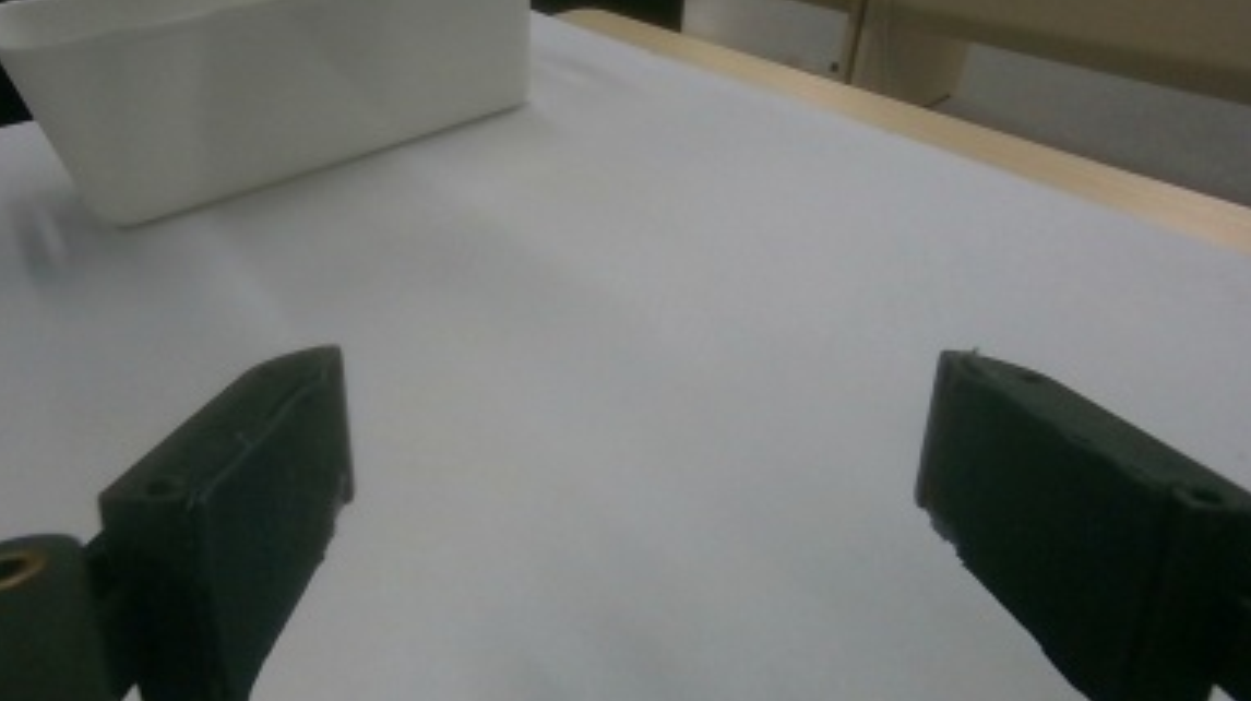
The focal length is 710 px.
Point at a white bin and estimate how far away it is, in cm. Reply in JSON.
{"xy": [211, 80], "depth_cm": 34.8}
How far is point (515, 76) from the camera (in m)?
0.453
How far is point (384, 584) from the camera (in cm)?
20.8
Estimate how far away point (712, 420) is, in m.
0.253
